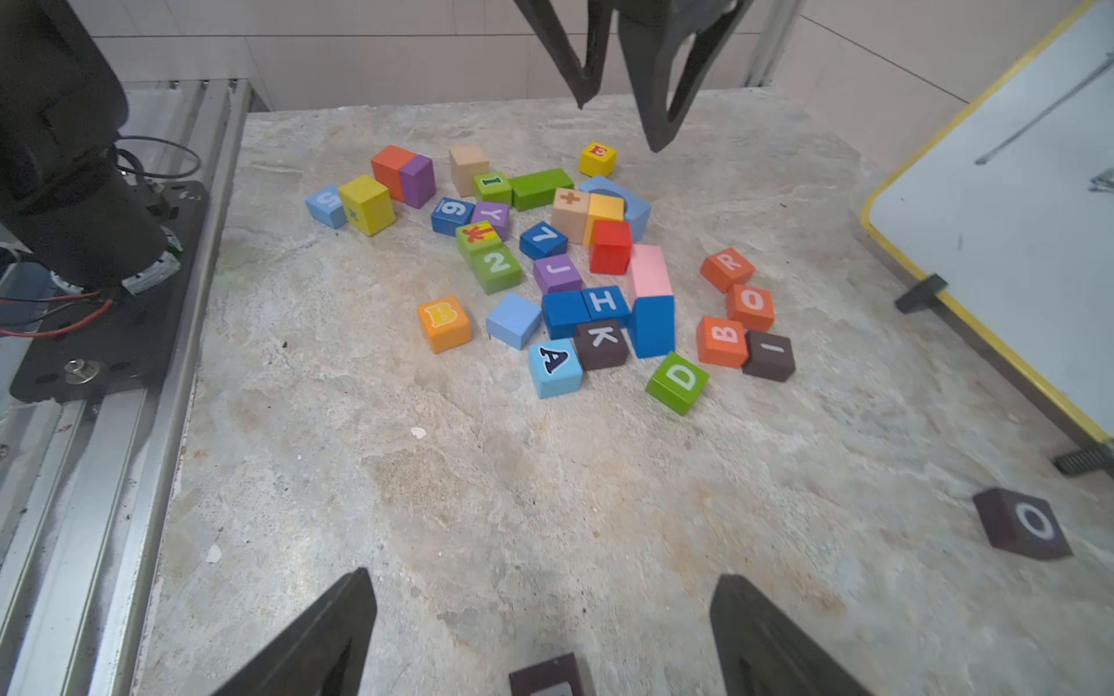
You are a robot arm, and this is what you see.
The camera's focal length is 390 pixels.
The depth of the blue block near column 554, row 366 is 25.7cm.
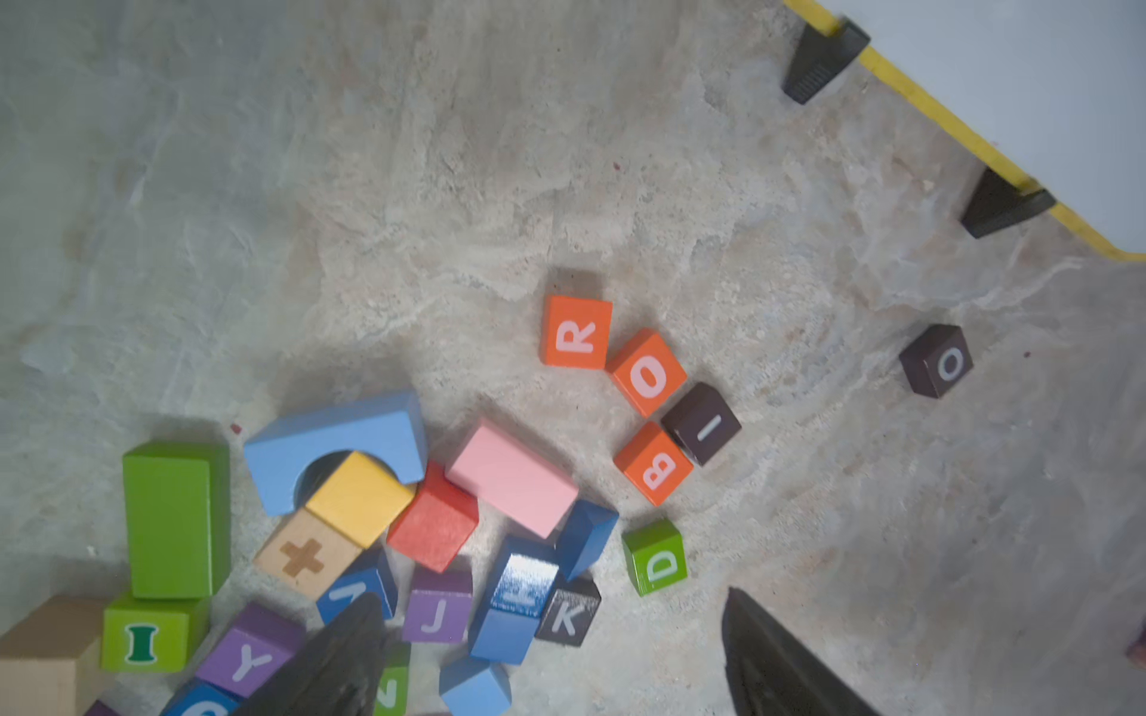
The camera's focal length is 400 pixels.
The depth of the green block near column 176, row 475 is 15.4cm.
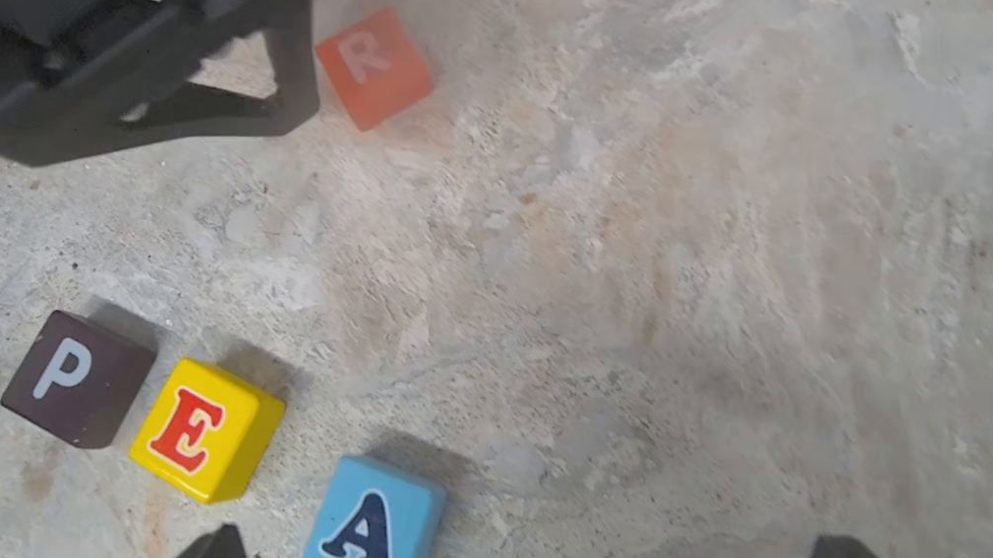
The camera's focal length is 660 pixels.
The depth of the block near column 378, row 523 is 17.9cm.
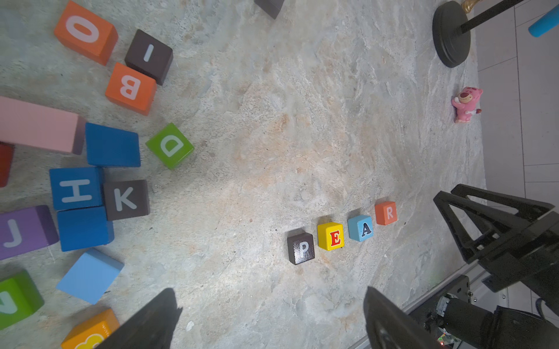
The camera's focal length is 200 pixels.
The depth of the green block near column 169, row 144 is 17.7cm.
